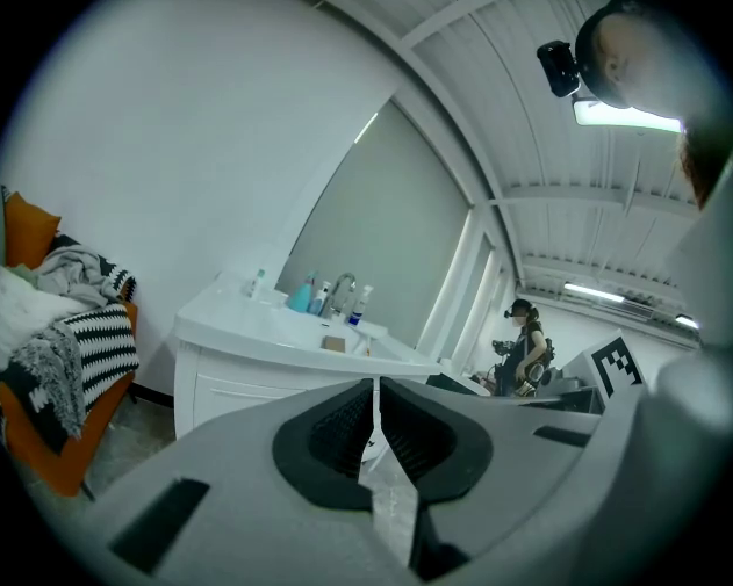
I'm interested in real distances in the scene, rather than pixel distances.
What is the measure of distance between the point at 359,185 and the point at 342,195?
0.156 meters

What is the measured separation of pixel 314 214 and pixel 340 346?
29.94 inches

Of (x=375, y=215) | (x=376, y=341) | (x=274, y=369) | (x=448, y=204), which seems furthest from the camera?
(x=448, y=204)

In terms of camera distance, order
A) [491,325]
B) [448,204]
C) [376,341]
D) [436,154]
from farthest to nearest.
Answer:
[491,325] > [448,204] > [436,154] > [376,341]

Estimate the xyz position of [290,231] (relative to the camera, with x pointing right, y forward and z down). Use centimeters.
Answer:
(-35.3, 75.8, -28.8)

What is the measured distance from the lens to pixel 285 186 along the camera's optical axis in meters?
0.691

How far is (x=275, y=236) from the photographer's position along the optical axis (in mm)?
725

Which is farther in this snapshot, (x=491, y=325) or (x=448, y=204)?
(x=491, y=325)

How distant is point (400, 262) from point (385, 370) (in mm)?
1020

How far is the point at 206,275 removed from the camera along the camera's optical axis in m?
0.591

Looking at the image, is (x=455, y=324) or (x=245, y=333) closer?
(x=245, y=333)

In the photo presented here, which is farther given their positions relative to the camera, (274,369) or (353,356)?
(353,356)

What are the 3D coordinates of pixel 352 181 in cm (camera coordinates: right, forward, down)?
(-9.2, 103.2, -73.1)

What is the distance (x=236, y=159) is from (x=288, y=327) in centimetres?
77.7

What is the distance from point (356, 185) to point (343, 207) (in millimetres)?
186

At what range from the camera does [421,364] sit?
2.325 ft

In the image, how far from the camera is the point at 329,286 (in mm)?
827

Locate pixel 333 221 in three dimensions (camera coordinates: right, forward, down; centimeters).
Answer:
(-20.2, 103.4, -44.9)

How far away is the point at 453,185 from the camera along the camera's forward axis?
1621 mm

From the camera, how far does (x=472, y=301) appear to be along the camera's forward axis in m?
2.414

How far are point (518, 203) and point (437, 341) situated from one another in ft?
6.914

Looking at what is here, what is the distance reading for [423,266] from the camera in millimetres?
1596

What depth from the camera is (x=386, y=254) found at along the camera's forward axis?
131.7cm
